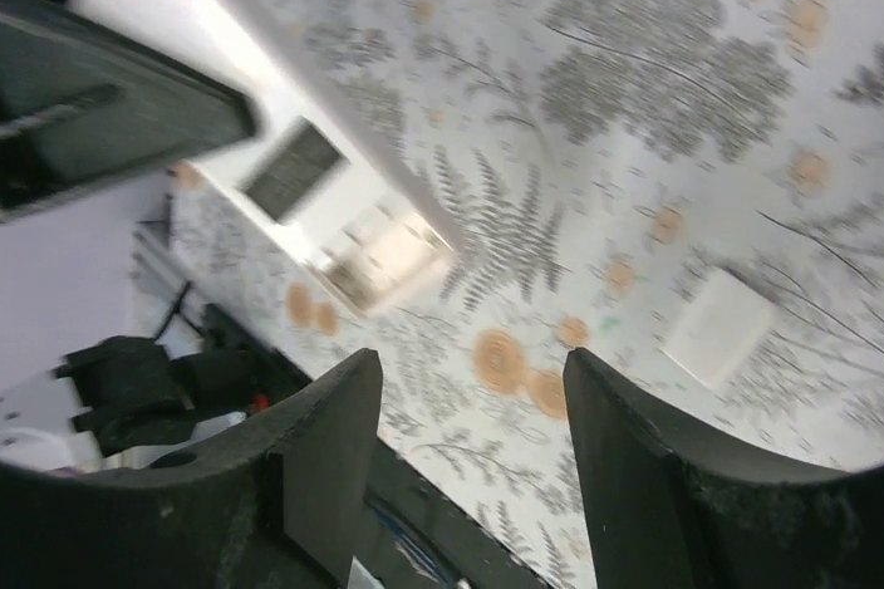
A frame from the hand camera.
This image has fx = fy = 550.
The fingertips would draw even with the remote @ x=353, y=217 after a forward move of 5 cm.
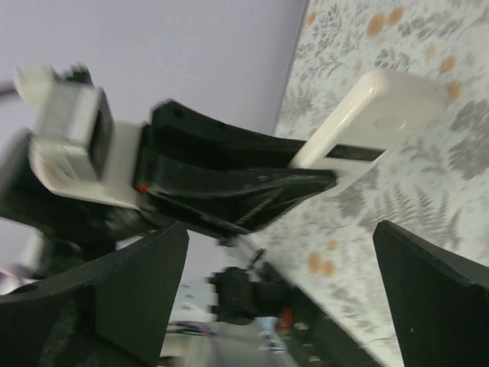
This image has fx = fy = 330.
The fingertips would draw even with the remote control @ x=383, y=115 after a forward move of 6 cm.
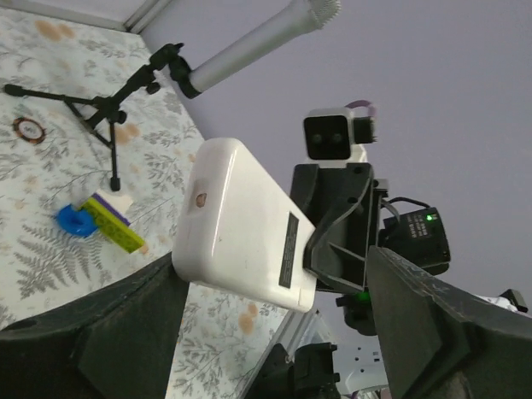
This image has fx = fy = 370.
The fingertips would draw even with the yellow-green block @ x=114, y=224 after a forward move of 23 cm.
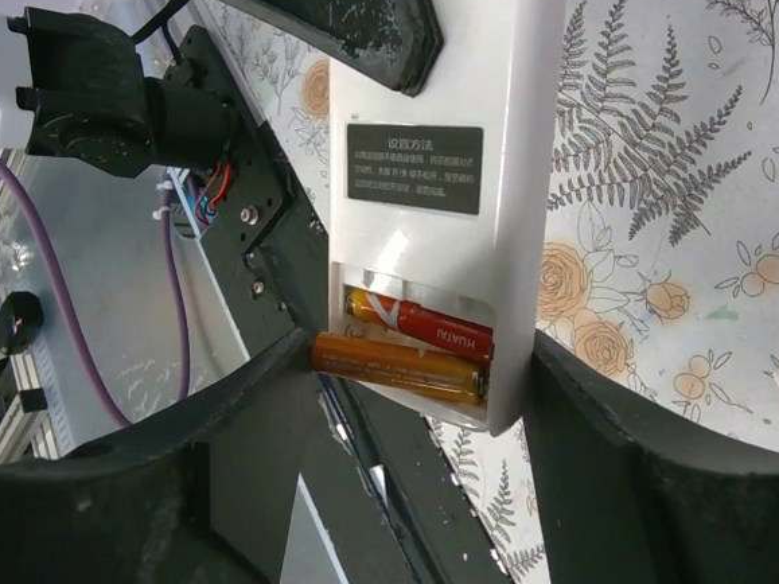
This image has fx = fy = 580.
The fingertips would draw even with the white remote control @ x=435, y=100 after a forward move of 2 cm.
